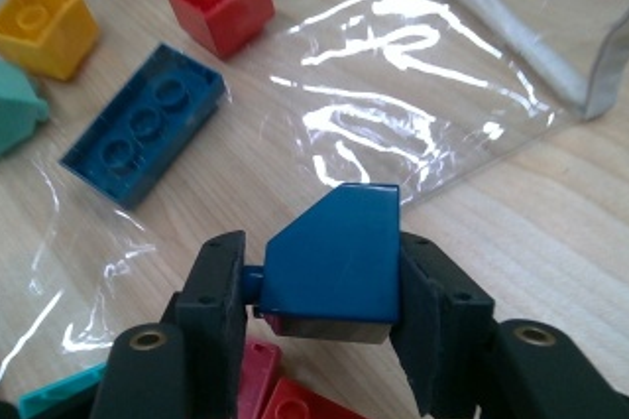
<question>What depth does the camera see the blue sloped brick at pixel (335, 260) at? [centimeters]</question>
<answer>Approximately 9.3 cm.</answer>
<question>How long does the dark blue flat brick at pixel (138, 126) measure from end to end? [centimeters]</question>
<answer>Approximately 6.3 cm.</answer>
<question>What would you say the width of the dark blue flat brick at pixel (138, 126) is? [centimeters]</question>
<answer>Approximately 3.4 cm.</answer>
